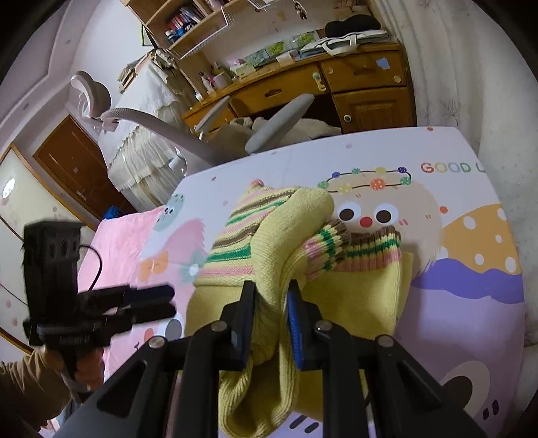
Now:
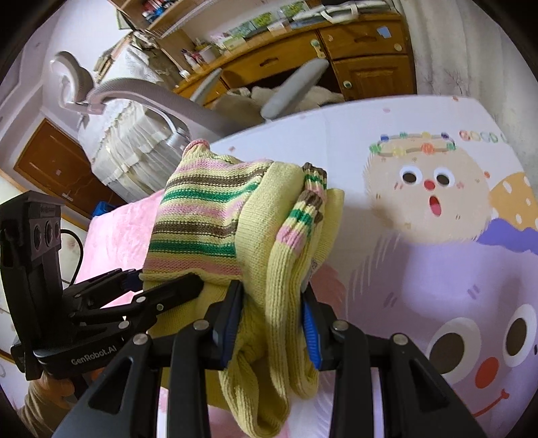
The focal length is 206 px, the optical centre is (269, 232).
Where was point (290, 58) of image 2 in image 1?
[292, 89]
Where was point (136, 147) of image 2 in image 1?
[149, 161]
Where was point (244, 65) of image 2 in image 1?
[251, 95]
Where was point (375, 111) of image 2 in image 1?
[337, 147]
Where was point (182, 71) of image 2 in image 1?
[197, 94]
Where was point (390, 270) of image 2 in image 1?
hidden
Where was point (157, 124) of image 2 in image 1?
[169, 142]
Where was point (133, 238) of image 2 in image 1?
[133, 245]
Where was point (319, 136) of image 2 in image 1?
[280, 173]
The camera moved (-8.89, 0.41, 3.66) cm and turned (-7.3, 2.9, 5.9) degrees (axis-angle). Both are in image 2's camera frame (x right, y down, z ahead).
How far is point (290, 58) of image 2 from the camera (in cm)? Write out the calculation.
In image 1: (292, 89)
Lens distortion: too large to triangulate
Estimated depth ≈ 62.3 cm
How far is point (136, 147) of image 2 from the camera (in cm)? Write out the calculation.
In image 1: (149, 161)
Lens distortion: too large to triangulate
Estimated depth ≈ 114.8 cm
